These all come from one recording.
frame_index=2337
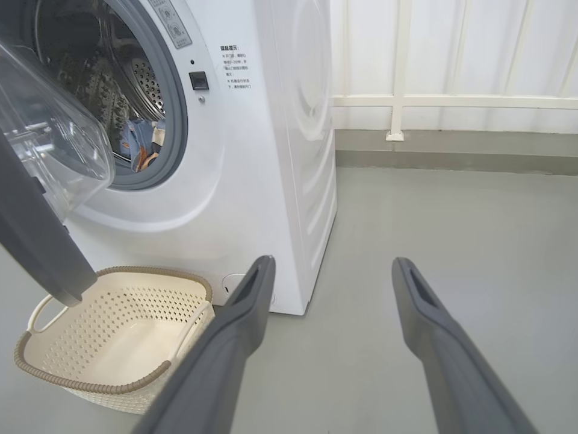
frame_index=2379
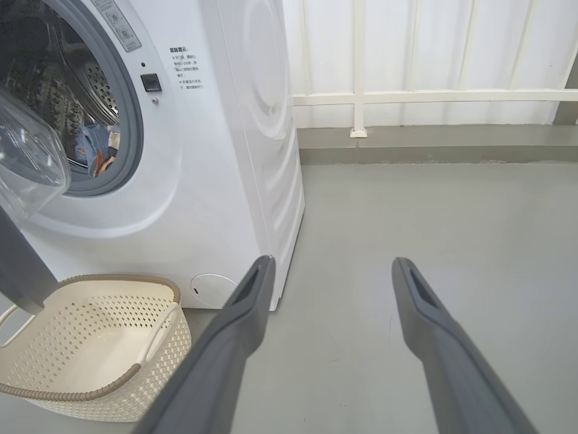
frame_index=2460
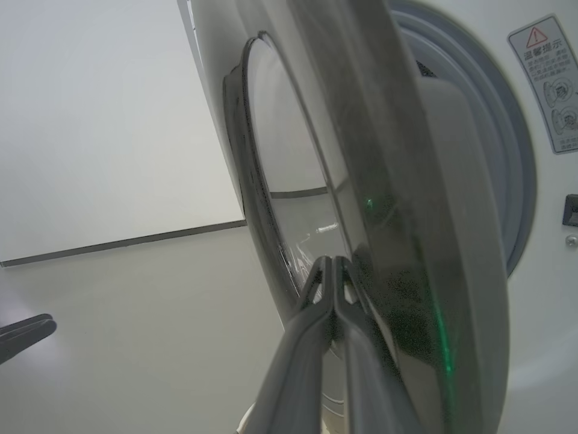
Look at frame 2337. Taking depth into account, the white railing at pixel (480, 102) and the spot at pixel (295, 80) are 87.8 centimetres apart.
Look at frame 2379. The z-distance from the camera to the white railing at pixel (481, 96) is 100.7 centimetres.
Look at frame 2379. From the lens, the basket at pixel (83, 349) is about 61.1 centimetres away.
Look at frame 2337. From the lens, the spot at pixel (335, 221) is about 84.6 centimetres away.
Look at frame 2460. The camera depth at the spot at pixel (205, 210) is 153.4 centimetres.
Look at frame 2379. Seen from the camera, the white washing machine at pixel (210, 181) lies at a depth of 43.5 centimetres.
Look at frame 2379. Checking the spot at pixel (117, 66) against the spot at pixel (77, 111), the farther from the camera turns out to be the spot at pixel (77, 111).
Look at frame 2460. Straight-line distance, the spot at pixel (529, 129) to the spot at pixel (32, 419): 107.0 centimetres.
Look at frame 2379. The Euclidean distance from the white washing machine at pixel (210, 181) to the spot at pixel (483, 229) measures 69.0 centimetres.
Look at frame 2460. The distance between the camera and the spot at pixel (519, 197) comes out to 17.6 centimetres.
